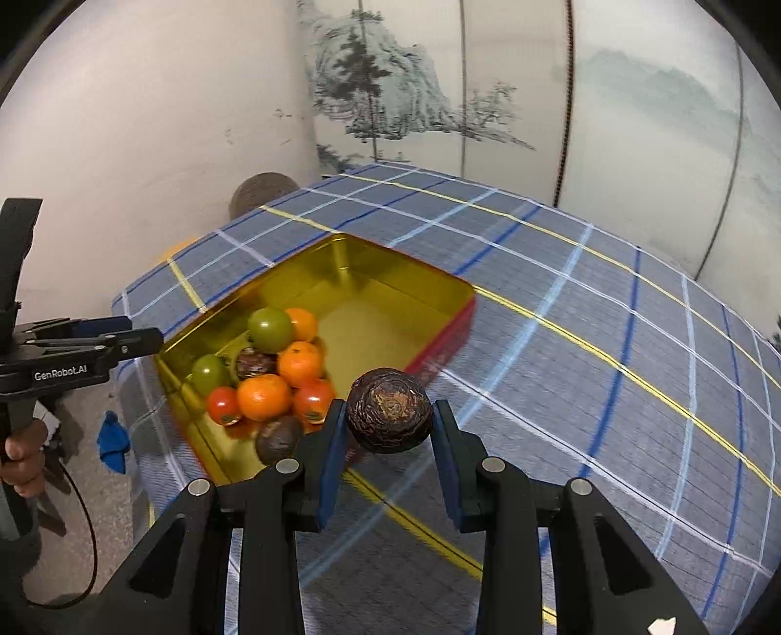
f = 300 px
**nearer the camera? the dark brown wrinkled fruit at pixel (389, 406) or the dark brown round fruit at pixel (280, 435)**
the dark brown wrinkled fruit

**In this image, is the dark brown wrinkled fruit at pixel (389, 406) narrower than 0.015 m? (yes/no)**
no

